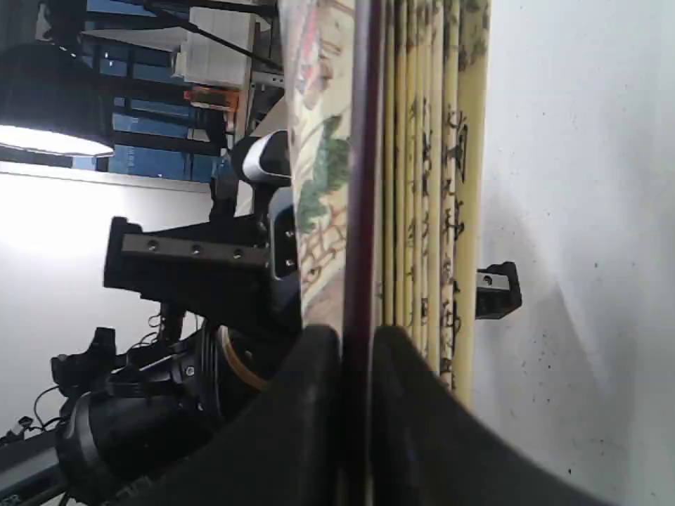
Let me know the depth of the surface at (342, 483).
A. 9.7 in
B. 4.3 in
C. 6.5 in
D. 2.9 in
B

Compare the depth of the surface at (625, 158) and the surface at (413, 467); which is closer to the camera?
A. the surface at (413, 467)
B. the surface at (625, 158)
A

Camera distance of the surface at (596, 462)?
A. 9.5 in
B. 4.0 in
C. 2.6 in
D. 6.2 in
A

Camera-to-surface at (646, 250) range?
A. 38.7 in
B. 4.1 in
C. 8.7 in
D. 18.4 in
C

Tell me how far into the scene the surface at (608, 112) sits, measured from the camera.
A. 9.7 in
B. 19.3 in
A

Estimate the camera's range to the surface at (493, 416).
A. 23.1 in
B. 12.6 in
B

